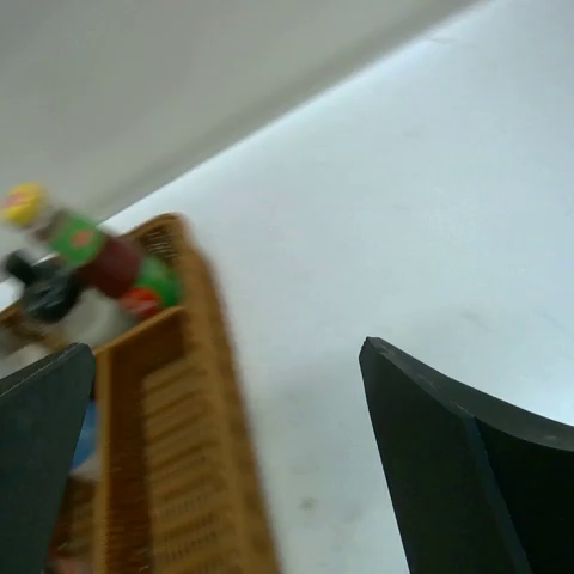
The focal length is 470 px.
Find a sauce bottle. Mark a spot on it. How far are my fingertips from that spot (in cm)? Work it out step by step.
Where the fingertips would meet: pixel (225, 352), depth ~ 14.9 cm
Sauce bottle: pixel (110, 263), depth ~ 36.6 cm
Ahead = object depth - fingertip depth = 36.6 - 14.9 = 21.7 cm
Right of the fingertips ~ -9.7 cm
Down from the fingertips ~ -4.1 cm
Total distance = sqrt(ahead**2 + right**2 + down**2) = sqrt(21.7**2 + (-9.7)**2 + (-4.1)**2) = 24.1 cm
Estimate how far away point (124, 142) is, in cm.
60.6
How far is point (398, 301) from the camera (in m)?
0.361
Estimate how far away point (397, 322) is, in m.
0.352
